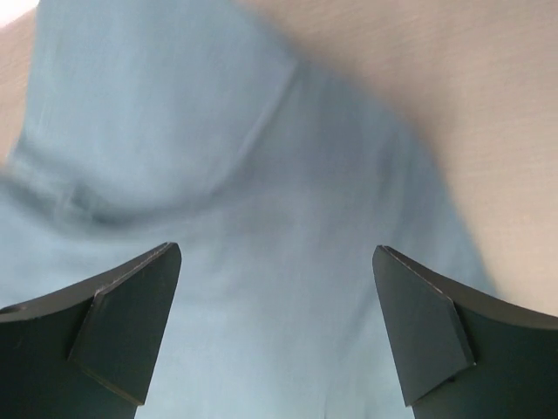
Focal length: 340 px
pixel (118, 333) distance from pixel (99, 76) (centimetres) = 20.6
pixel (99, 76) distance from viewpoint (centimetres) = 23.5
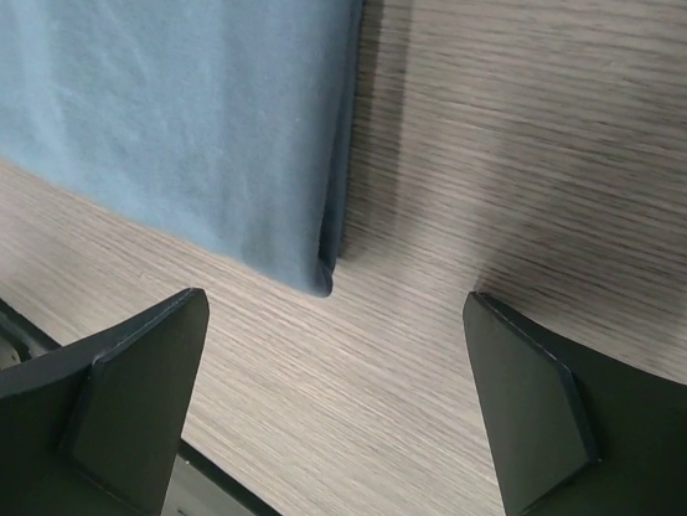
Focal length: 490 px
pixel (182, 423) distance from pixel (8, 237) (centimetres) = 29.3
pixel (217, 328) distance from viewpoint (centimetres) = 23.7
